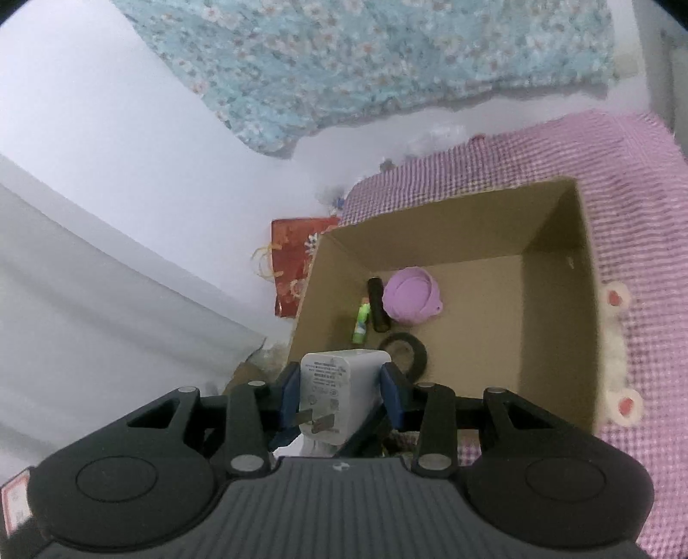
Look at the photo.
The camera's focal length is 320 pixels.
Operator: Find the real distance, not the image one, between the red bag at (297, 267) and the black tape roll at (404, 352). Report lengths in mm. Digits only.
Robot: 587
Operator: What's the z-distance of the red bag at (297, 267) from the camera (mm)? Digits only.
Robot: 899
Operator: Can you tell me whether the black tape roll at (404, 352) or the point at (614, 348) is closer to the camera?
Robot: point at (614, 348)
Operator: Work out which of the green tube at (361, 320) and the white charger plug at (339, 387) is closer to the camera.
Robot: white charger plug
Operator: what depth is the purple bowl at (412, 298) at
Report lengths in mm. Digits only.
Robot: 383
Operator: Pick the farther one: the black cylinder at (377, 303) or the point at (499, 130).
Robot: point at (499, 130)
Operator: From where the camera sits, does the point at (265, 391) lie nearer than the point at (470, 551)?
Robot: No
